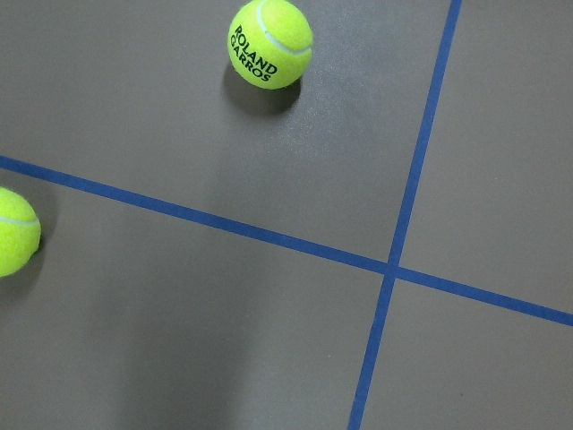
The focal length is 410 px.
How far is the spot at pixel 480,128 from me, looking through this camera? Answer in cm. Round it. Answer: 37 cm
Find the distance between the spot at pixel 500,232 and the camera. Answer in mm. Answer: 364 mm
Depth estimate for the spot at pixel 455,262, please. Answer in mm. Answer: 359 mm
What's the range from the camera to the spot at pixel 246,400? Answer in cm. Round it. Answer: 34 cm
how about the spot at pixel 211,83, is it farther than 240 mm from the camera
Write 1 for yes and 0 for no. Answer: 1
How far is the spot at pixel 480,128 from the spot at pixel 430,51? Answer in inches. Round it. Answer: 3 in
